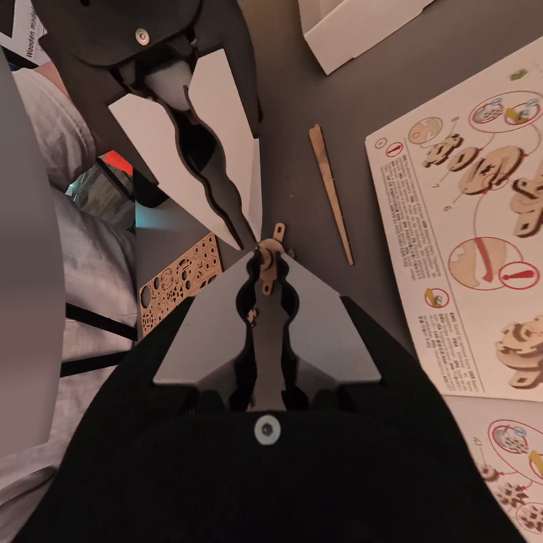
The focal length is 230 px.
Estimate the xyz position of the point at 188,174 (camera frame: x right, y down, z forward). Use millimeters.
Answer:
(-47, -55, 131)

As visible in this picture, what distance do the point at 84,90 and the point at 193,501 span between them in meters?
0.16

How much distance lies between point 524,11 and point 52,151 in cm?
41.8

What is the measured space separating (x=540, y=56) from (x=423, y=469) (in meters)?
0.16

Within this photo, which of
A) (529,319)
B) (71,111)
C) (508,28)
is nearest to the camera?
(529,319)

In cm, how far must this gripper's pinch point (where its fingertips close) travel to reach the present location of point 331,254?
4.1

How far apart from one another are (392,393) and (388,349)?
1.5 cm

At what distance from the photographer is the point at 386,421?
0.06 m

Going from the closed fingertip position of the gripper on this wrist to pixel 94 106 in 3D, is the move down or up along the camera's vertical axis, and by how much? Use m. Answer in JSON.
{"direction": "up", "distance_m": 0.068}

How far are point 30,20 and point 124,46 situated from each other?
76.7 cm

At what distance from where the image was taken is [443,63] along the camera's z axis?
0.394ft

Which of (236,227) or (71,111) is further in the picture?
(71,111)

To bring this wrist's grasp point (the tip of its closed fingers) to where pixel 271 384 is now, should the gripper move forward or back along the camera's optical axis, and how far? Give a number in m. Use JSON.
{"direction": "forward", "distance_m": 0.023}

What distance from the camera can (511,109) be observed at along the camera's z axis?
9.8 cm

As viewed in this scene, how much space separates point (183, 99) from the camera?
0.14 meters

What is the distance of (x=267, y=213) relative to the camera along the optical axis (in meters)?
0.19

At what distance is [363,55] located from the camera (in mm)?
147

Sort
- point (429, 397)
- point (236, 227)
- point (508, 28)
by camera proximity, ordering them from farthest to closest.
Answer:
point (236, 227), point (508, 28), point (429, 397)

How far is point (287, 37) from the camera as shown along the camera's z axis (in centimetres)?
18.7

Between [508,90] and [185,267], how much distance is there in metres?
0.27

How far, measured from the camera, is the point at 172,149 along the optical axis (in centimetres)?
12.4

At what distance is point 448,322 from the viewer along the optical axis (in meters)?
0.10

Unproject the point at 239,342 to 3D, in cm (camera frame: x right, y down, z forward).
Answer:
(-1.0, 2.3, 7.5)

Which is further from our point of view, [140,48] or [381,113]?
[381,113]

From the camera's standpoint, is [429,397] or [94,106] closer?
[429,397]

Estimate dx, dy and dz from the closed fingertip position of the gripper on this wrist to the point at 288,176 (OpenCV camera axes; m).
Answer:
(0.015, -0.061, 0.025)

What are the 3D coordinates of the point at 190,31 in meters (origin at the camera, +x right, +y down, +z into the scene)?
(-0.039, -0.115, 0.109)
